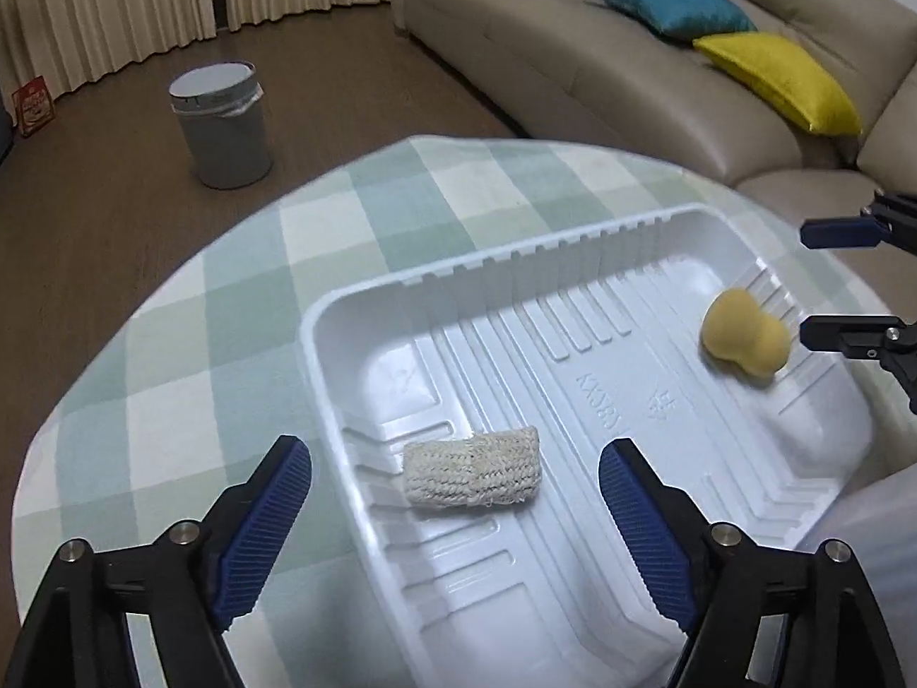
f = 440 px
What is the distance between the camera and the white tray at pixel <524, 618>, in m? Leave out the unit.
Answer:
0.139
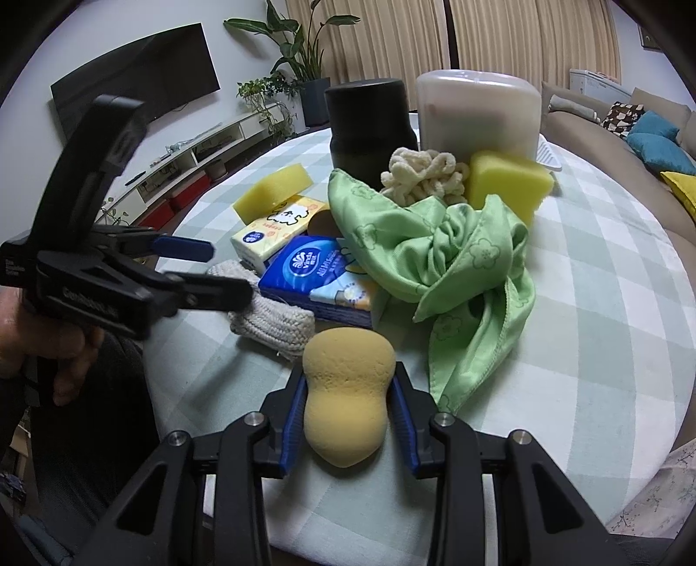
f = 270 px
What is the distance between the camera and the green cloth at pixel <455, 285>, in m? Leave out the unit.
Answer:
0.102
